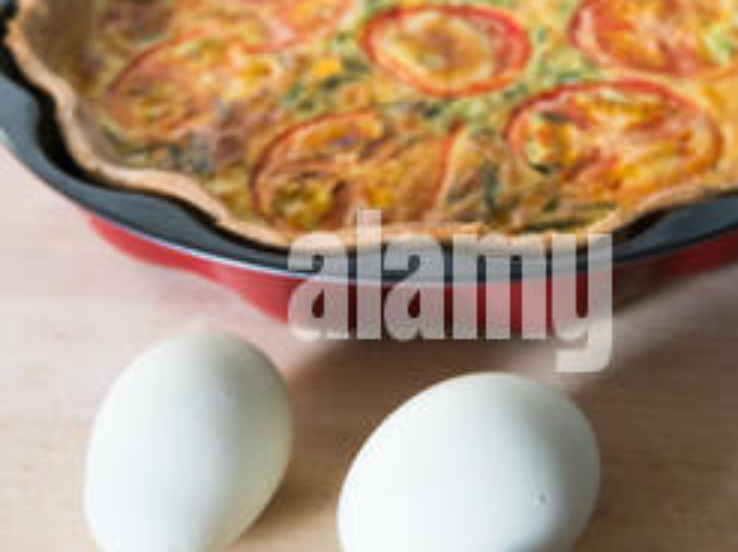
Operator: Report the depth value at the tomato slice at (x=613, y=139).
[A] 21 inches [B] 40 inches
Robot: A
Operator: Give me a length estimate for the tomato slice at (x=613, y=139). No need to be exact.
Robot: 2 inches.
